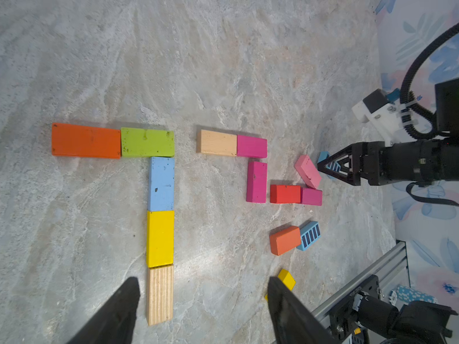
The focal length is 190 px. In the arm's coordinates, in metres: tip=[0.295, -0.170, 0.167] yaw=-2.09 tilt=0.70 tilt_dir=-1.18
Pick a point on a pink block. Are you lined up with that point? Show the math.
Pink block: at (257, 178)
Going straight down, the gripper lands at: (147, 228)
Error right in the picture ≈ 0.164 m
Error up in the picture ≈ 0.057 m
Picture right, in the arm's axes = (cos(yaw), sin(yaw)) = (cos(-2.09), sin(-2.09)) = (-0.496, -0.868)
Picture up, in the arm's axes = (-sin(yaw), cos(yaw)) = (0.868, -0.496)
Move = error right × picture right + error up × picture up = 0.164 × (-0.496, -0.868) + 0.057 × (0.868, -0.496) = (-0.032, -0.171) m
New position = tip + move = (0.295, -0.170) + (-0.032, -0.171) = (0.263, -0.341) m
Length of the move = √((-0.032)² + (-0.171)²) = 0.174 m
Lined up (within 0.02 m)? 0.174 ≥ 0.02, so no
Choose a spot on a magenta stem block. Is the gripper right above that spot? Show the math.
Magenta stem block: at (251, 146)
Going straight down, the gripper lands at: (147, 228)
Error right in the picture ≈ 0.152 m
Error up in the picture ≈ 0.103 m
Picture right, in the arm's axes = (cos(yaw), sin(yaw)) = (cos(-2.09), sin(-2.09)) = (-0.496, -0.868)
Picture up, in the arm's axes = (-sin(yaw), cos(yaw)) = (0.868, -0.496)
Move = error right × picture right + error up × picture up = 0.152 × (-0.496, -0.868) + 0.103 × (0.868, -0.496) = (0.014, -0.183) m
New position = tip + move = (0.295, -0.170) + (0.014, -0.183) = (0.309, -0.353) m
Length of the move = √(0.014² + (-0.183)²) = 0.184 m
Lined up (within 0.02 m)? 0.184 ≥ 0.02, so no
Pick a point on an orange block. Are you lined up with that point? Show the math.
Orange block: at (81, 141)
Going straight down, the gripper lands at: (147, 228)
Error right in the picture ≈ -0.068 m
Error up in the picture ≈ 0.088 m
Picture right, in the arm's axes = (cos(yaw), sin(yaw)) = (cos(-2.09), sin(-2.09)) = (-0.496, -0.868)
Picture up, in the arm's axes = (-sin(yaw), cos(yaw)) = (0.868, -0.496)
Move = error right × picture right + error up × picture up = -0.068 × (-0.496, -0.868) + 0.088 × (0.868, -0.496) = (0.110, 0.015) m
New position = tip + move = (0.295, -0.170) + (0.110, 0.015) = (0.405, -0.155) m
Length of the move = √(0.110² + 0.015²) = 0.111 m
Lined up (within 0.02 m)? 0.111 ≥ 0.02, so no
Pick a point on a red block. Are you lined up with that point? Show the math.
Red block: at (283, 194)
Going straight down, the gripper lands at: (147, 228)
Error right in the picture ≈ 0.223 m
Error up in the picture ≈ 0.034 m
Picture right, in the arm's axes = (cos(yaw), sin(yaw)) = (cos(-2.09), sin(-2.09)) = (-0.496, -0.868)
Picture up, in the arm's axes = (-sin(yaw), cos(yaw)) = (0.868, -0.496)
Move = error right × picture right + error up × picture up = 0.223 × (-0.496, -0.868) + 0.034 × (0.868, -0.496) = (-0.081, -0.210) m
New position = tip + move = (0.295, -0.170) + (-0.081, -0.210) = (0.214, -0.380) m
Length of the move = √((-0.081)² + (-0.210)²) = 0.225 m
Lined up (within 0.02 m)? 0.225 ≥ 0.02, so no
